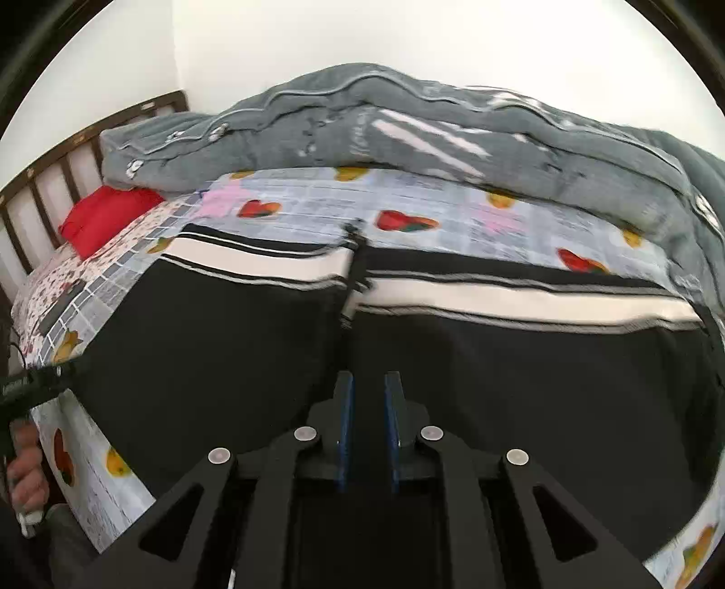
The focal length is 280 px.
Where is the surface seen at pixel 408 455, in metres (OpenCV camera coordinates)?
(0.012, 0.043, 0.074)

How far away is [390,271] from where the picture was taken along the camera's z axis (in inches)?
9.42

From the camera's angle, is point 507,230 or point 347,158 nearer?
point 507,230

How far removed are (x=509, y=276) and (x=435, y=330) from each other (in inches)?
3.68

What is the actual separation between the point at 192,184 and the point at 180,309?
0.491 meters

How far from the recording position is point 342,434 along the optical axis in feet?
0.261

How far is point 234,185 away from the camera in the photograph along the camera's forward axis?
0.467 meters

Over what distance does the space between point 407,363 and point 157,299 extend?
0.816 ft

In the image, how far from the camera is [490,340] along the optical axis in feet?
0.597

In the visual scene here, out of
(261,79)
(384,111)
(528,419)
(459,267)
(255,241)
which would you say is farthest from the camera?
(261,79)

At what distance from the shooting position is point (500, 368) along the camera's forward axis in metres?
0.164

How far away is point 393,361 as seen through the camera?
17.6cm

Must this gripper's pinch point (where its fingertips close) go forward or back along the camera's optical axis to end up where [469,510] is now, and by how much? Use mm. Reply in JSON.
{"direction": "back", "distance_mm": 81}

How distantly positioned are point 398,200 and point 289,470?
0.381m

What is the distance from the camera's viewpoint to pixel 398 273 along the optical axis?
0.777ft

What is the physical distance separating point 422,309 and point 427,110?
0.340m

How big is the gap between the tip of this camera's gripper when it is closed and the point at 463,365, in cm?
7.1

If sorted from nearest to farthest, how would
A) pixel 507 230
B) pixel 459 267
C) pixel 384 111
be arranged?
pixel 459 267, pixel 507 230, pixel 384 111

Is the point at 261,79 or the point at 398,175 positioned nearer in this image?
the point at 398,175

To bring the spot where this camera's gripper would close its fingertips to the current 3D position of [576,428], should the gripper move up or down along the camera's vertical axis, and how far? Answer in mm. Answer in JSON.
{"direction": "down", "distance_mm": 39}

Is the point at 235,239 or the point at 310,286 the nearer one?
the point at 310,286

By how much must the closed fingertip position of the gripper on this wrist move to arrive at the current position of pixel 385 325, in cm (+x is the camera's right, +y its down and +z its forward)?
(1.2, -2.5, 7.0)

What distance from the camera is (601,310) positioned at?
0.606 ft

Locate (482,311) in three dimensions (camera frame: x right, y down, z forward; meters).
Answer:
(0.089, 0.002, 0.204)

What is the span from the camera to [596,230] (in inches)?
12.39

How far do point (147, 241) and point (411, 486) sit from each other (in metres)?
0.558

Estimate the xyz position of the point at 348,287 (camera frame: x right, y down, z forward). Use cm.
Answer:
(-1.3, -1.5, 19.6)
